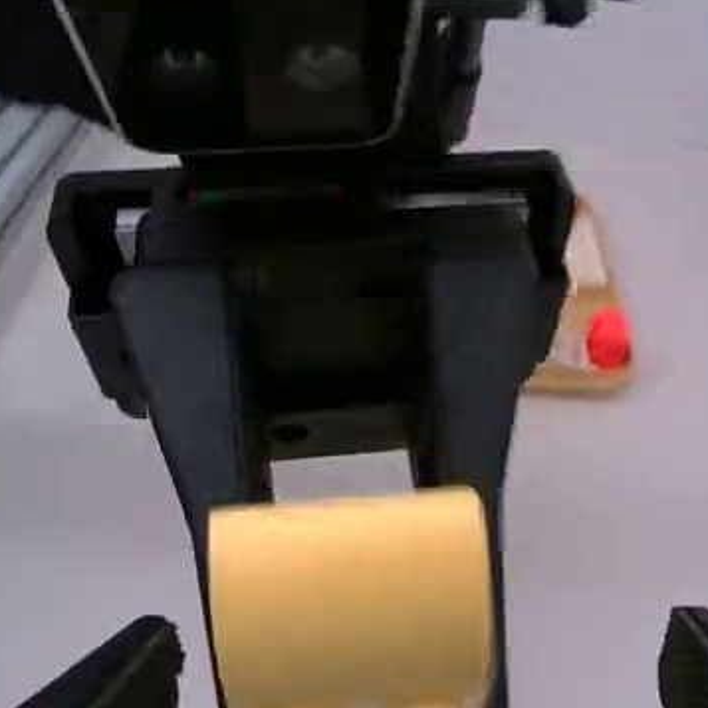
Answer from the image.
**tell me up or down in the wrist image to point at the yellow block at pixel (x=350, y=603)
Reply in plain English.**
Nudge it up.

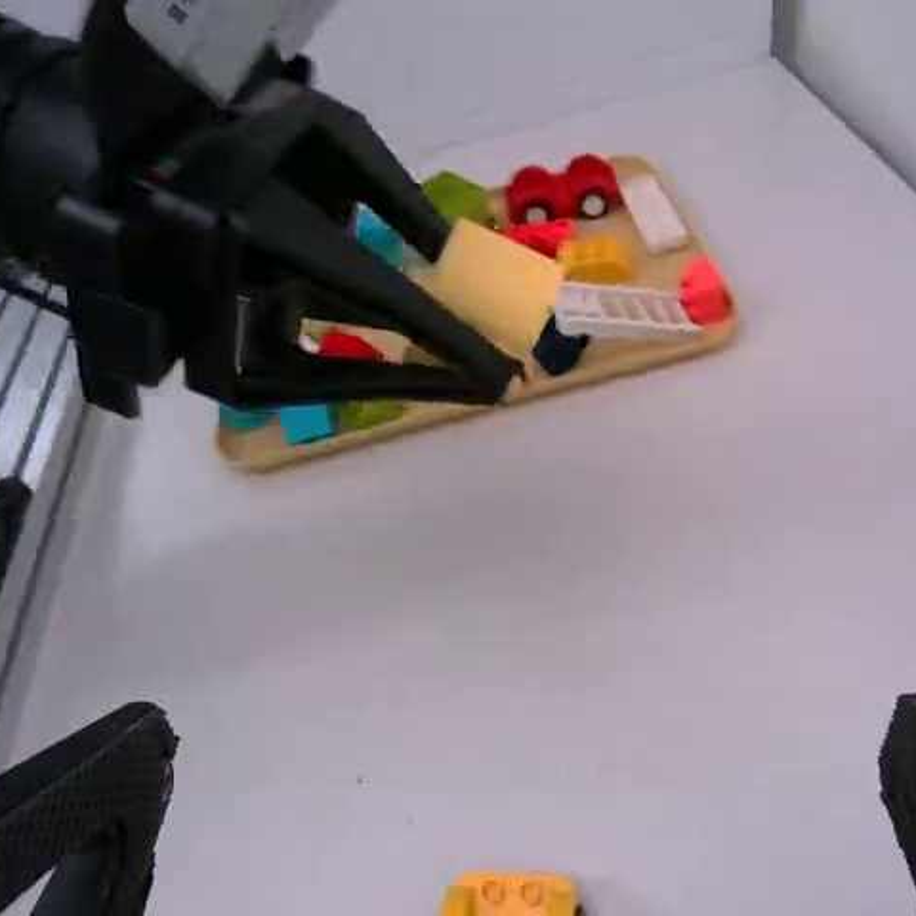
**tell me up or down in the wrist image to point at the yellow block at pixel (x=497, y=285)
Reply in plain English.**
Nudge it up.

